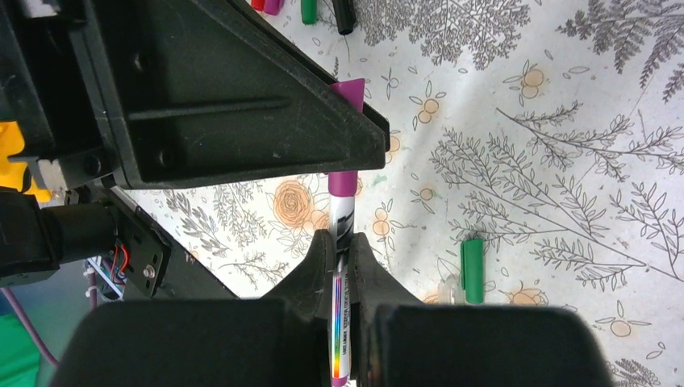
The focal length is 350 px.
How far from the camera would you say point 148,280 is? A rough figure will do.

38 cm.

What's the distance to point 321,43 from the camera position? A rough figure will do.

26 cm.

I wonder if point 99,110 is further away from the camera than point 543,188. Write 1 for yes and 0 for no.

0

